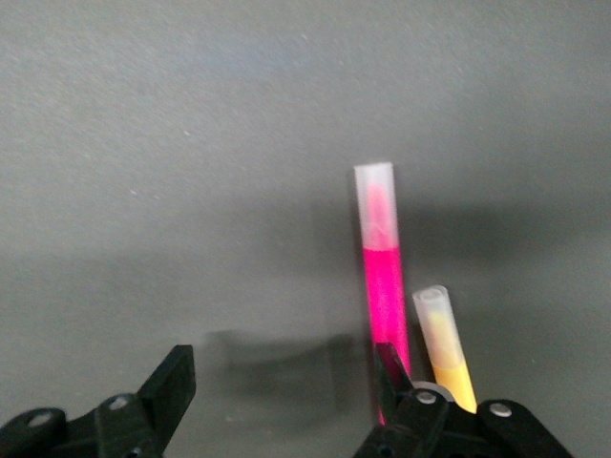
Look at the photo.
camera range to the magenta marker @ 384,297: 16.0cm.
the magenta marker @ 384,297 distance from the surface at 162,294: 9.8cm.
greater camera distance (the surface at 481,373, the surface at 383,203): The surface at 481,373.
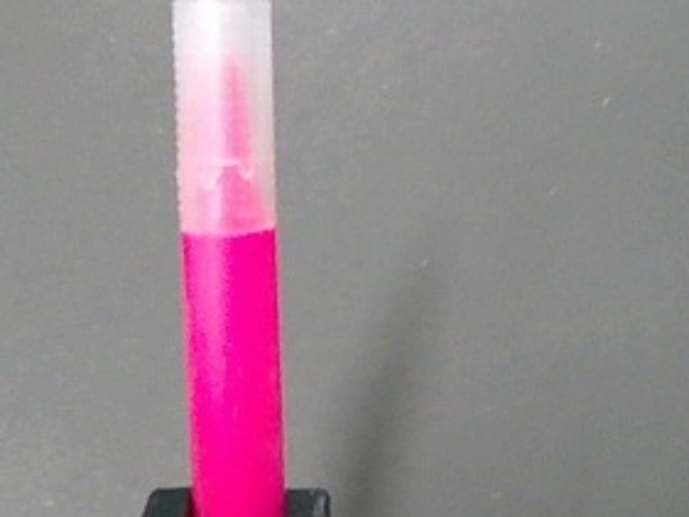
camera range to the surface at 516,385: 33.2cm.
the magenta barrel @ 236,395 distance from the surface at 516,385: 20.3cm.
greater camera distance (the magenta barrel @ 236,395, the surface at 528,233): The surface at 528,233.
